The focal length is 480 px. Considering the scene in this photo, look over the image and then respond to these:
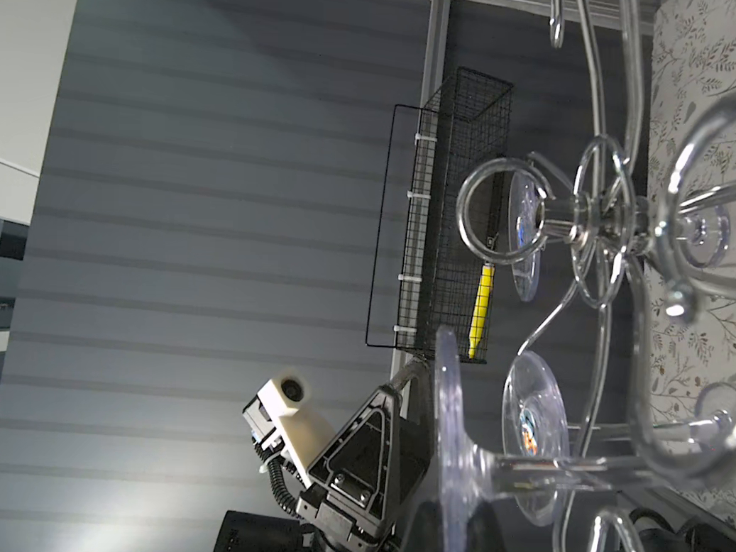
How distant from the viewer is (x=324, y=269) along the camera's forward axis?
2.548ft

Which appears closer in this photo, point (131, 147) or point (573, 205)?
point (573, 205)

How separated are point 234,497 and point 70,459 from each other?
0.232 m

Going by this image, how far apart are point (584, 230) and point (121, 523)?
815 millimetres

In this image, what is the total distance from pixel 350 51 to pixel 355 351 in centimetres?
46.2

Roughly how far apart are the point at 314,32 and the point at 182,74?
216 mm

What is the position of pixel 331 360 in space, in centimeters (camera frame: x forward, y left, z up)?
(76.5, 4.8, -12.1)

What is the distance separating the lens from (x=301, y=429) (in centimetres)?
38.8

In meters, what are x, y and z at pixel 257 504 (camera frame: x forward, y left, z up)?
(0.757, 0.151, -0.314)

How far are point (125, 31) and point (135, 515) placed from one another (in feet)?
2.249

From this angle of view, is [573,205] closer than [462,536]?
No

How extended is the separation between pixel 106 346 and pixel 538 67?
79.9cm

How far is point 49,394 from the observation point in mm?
788

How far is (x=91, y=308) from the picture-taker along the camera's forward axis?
31.25 inches

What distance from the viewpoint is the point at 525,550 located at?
729 millimetres

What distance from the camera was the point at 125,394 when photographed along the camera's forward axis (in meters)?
0.781

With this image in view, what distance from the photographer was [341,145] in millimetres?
791

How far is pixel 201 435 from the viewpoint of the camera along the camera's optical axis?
77.0cm

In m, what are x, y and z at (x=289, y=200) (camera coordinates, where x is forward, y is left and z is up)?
(0.789, 0.114, 0.113)

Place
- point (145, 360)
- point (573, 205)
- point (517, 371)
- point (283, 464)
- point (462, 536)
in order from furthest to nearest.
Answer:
point (145, 360) > point (283, 464) > point (517, 371) > point (573, 205) > point (462, 536)

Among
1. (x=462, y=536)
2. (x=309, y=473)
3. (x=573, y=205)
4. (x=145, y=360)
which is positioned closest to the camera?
(x=462, y=536)

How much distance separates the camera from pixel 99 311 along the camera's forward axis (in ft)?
2.599

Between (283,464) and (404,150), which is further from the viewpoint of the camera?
(404,150)
